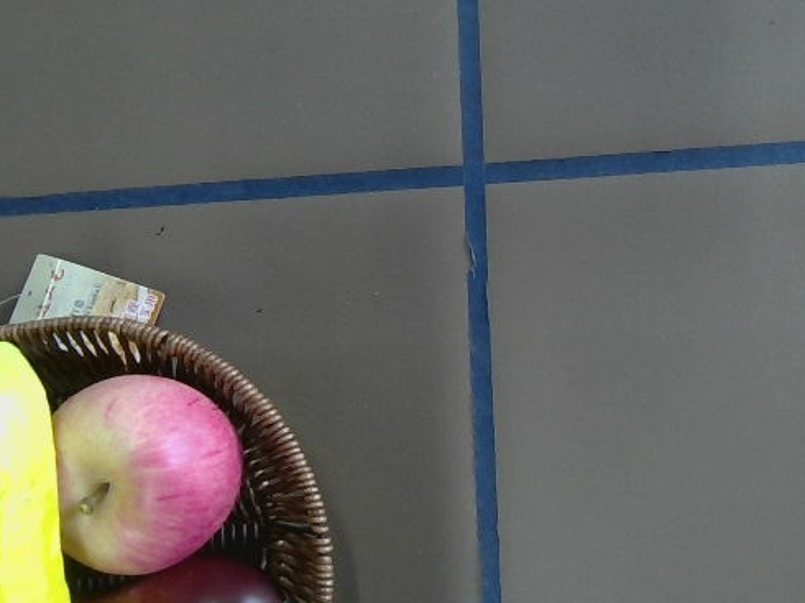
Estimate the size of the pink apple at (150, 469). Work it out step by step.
Actual span ≈ 8.0 cm
Endpoints: (145, 375), (157, 570)
Span in the image = √((157 - 145)² + (570 - 375)²) = 195 px
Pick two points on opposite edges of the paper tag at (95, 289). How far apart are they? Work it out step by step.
Actual span ≈ 6.8 cm
Endpoints: (24, 289), (155, 290)
Span in the image = √((155 - 24)² + (290 - 289)²) = 131 px
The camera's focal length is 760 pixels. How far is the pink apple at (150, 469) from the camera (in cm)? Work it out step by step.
Distance = focal length · actual span / span in the image = 760 · 8.0 / 195 = 31.2 cm
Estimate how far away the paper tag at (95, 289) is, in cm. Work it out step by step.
Distance = focal length · actual span / span in the image = 760 · 6.8 / 131 = 39.5 cm
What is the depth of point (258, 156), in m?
0.377
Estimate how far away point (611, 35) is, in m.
0.358
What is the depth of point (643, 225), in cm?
35.7
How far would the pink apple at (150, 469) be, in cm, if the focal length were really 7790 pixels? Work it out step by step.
Distance = focal length · actual span / span in the image = 7790 · 8.0 / 195 = 319.6 cm
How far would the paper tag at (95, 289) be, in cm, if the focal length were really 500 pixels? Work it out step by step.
Distance = focal length · actual span / span in the image = 500 · 6.8 / 131 = 26.0 cm
